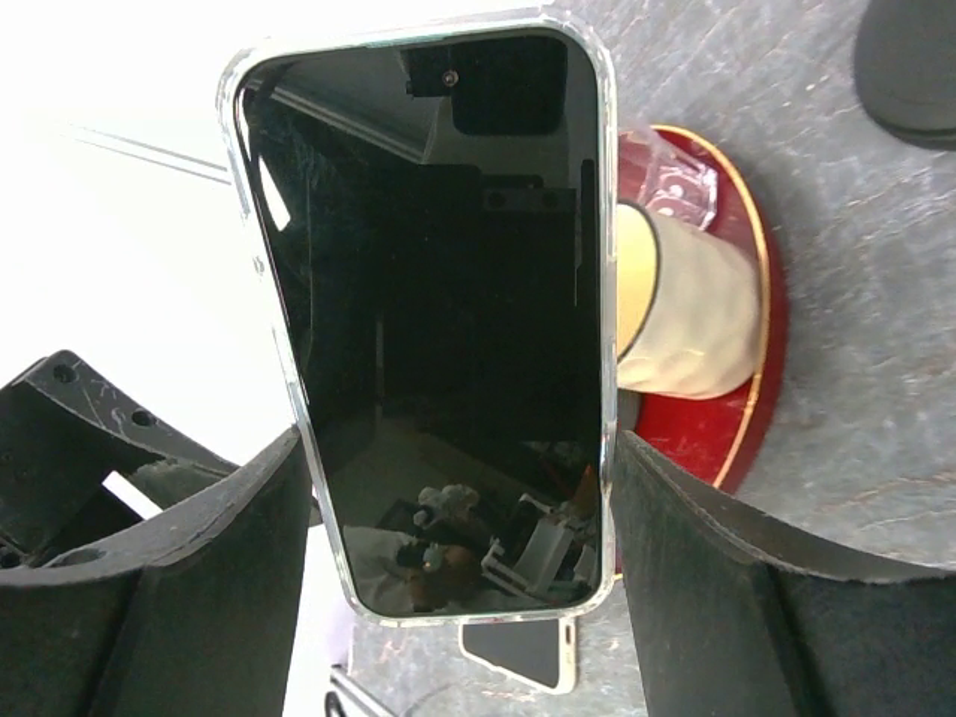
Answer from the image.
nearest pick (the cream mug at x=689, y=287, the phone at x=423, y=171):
the phone
